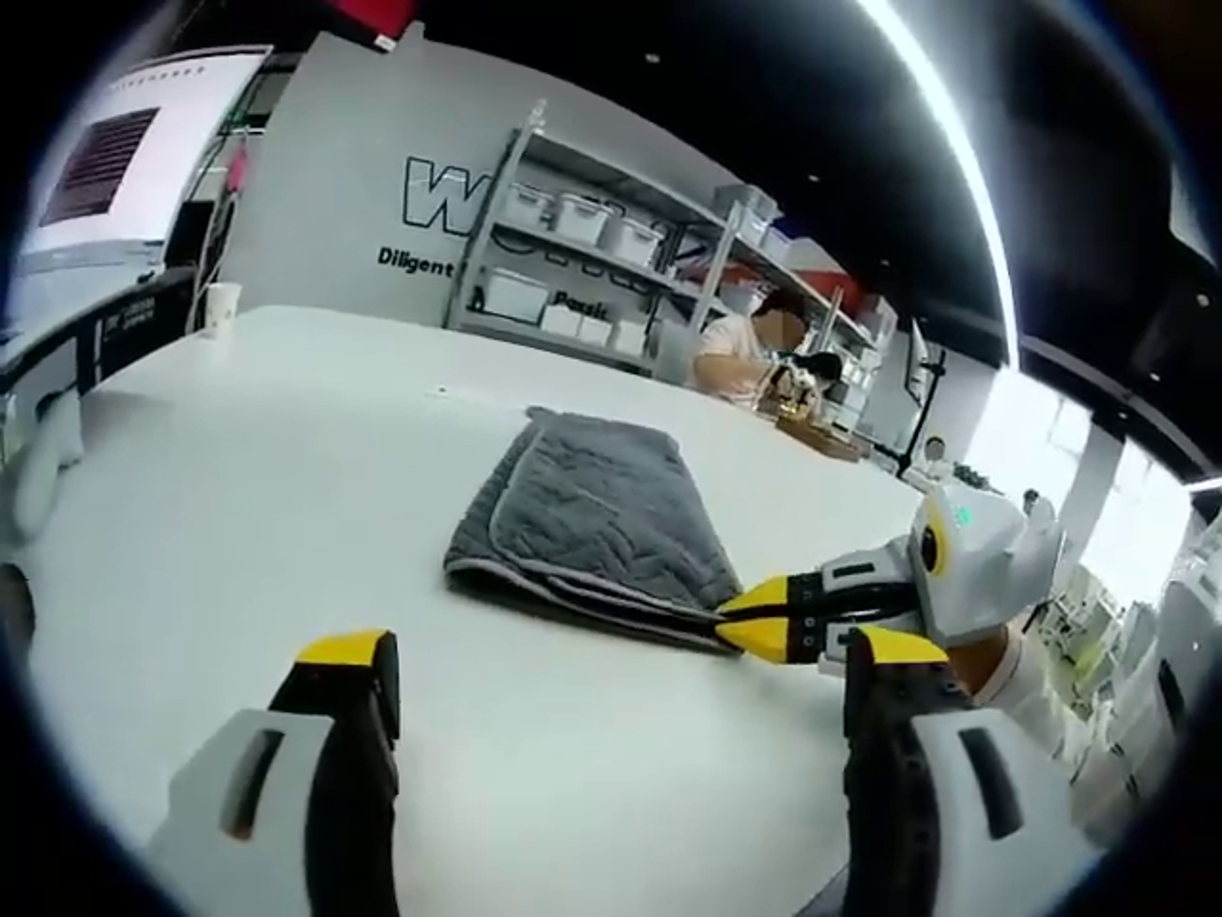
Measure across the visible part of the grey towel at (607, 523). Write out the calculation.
Real size ≈ 18.9 cm
Opposite edges: (479, 491), (724, 552)
Size in pixels = √((724 - 479)² + (552 - 491)²) = 252 px
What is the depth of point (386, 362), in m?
0.544
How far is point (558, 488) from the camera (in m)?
0.305
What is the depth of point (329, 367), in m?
0.440
